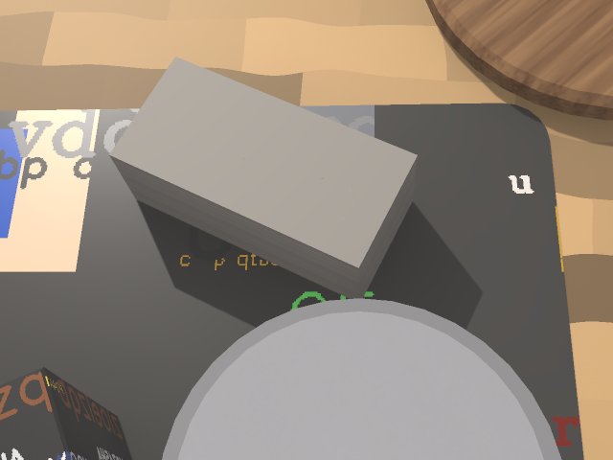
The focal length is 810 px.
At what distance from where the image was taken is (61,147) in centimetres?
30.5

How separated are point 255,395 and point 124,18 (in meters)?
0.22

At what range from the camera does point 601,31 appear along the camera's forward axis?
292 millimetres

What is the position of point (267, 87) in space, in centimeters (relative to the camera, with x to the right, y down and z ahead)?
(-1.5, -5.4, 30.9)

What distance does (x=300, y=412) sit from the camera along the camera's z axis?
149 mm

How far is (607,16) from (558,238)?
3.36 inches

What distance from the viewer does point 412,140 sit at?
0.968ft

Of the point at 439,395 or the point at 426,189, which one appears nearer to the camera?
the point at 439,395

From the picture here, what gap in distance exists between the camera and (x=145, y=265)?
11.13 inches

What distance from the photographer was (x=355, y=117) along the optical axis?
30.1 cm

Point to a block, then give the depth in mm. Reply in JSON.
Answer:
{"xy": [267, 176], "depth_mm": 256}

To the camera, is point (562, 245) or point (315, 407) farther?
point (562, 245)

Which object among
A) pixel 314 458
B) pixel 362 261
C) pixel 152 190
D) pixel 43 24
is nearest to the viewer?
pixel 314 458

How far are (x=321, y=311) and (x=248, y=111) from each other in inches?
4.86

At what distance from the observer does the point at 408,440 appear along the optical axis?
145 millimetres

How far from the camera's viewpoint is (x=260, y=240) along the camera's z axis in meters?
0.26

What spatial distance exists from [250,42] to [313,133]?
0.07m

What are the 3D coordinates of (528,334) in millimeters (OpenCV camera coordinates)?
(72, 34, 263)
